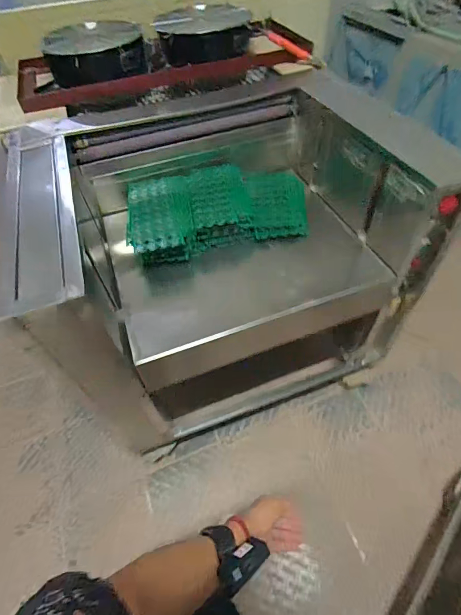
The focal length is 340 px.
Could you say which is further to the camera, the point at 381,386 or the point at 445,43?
the point at 445,43

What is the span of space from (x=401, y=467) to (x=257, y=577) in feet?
2.085

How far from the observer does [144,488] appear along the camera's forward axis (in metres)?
1.194

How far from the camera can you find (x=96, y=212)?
1070 mm

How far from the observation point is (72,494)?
1.225 metres

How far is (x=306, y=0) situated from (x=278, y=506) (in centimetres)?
176.4

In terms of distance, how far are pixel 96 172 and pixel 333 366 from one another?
1.112 m

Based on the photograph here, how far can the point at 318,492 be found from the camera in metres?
1.225

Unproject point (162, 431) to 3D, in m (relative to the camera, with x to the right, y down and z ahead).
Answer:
(-0.240, 0.435, 1.186)

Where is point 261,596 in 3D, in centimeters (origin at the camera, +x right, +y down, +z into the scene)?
(9.4, 86.7, 101.6)

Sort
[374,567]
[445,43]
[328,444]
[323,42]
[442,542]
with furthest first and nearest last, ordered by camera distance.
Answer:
1. [445,43]
2. [323,42]
3. [328,444]
4. [374,567]
5. [442,542]

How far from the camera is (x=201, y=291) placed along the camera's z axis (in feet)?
3.247

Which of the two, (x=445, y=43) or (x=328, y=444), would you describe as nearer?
(x=328, y=444)

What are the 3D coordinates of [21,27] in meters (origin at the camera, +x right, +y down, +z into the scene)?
(-0.713, -0.955, 1.156)

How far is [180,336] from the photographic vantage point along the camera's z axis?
0.986 m

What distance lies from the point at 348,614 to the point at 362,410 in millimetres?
629

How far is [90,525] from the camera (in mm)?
1155

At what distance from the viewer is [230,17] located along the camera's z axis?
1.143 m

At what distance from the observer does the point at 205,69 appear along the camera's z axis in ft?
3.793

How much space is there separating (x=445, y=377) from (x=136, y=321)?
1.354m

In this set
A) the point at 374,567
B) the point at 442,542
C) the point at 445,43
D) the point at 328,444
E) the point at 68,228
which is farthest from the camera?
the point at 445,43

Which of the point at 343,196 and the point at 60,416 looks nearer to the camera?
the point at 343,196

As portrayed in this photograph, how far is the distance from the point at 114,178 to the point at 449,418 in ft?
5.153
